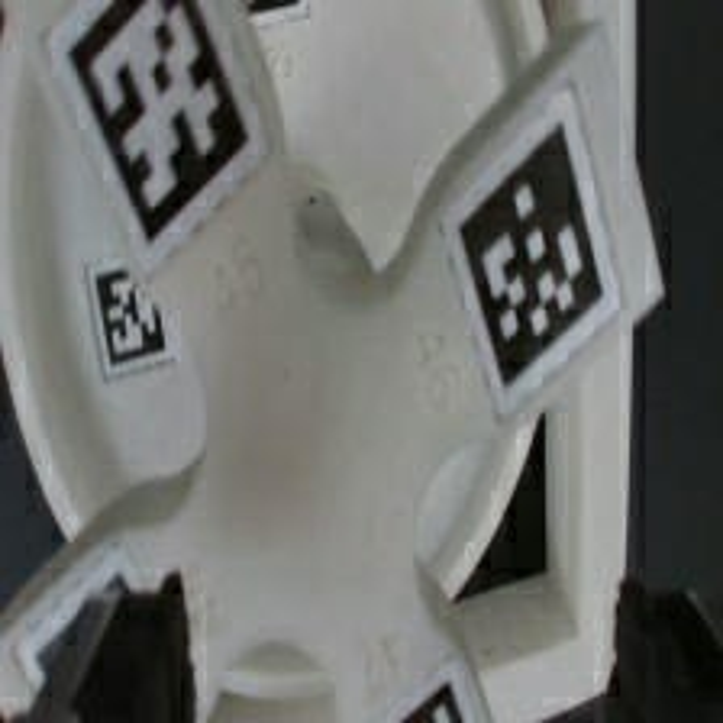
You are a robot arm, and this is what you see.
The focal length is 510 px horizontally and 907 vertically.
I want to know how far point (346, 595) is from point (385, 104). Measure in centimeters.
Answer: about 12.1 cm
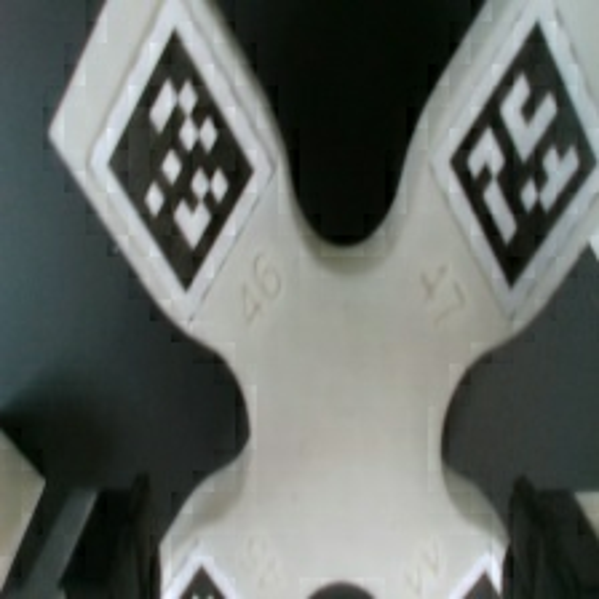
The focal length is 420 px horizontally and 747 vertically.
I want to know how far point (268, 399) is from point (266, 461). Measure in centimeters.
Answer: about 0.8 cm
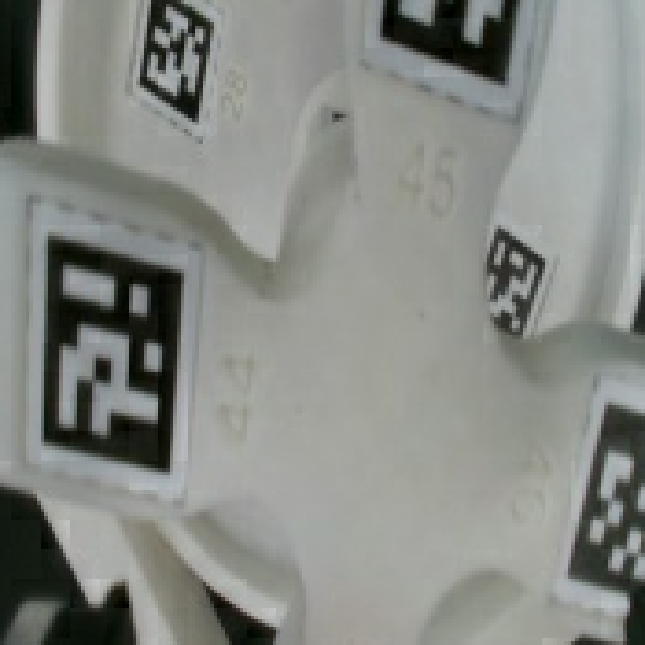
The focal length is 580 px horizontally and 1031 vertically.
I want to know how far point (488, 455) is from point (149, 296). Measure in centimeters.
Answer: about 5.7 cm
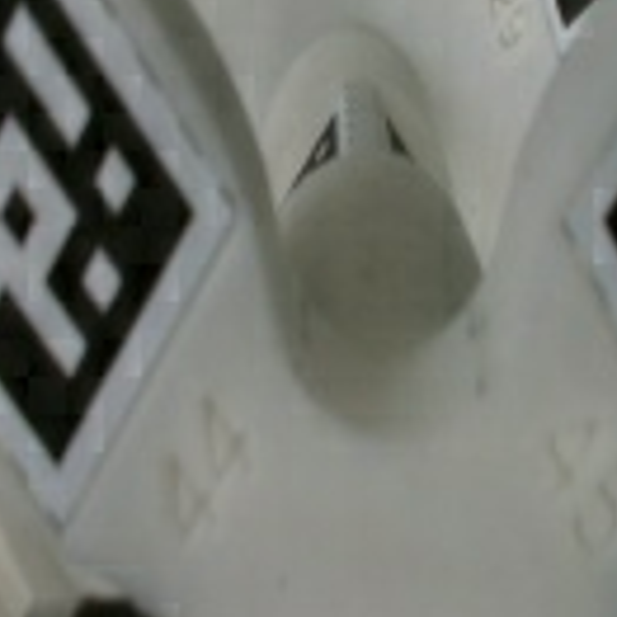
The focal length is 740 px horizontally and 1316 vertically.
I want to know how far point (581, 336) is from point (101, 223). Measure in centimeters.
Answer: about 4.1 cm
